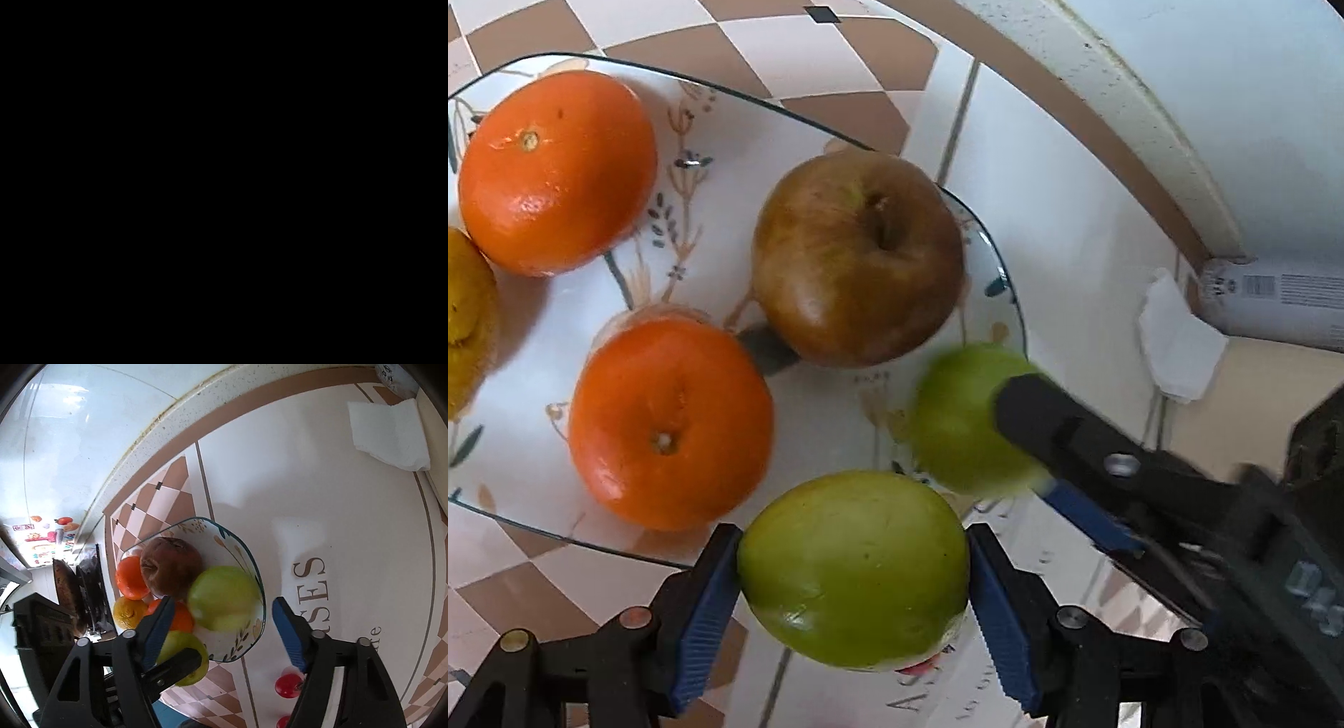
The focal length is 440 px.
the green apple @ (x=855, y=571)/point (x=850, y=246) closer to camera = the green apple @ (x=855, y=571)
camera-to-point (x=912, y=537) distance = 94 mm
further back: point (x=725, y=193) or point (x=563, y=174) = point (x=725, y=193)
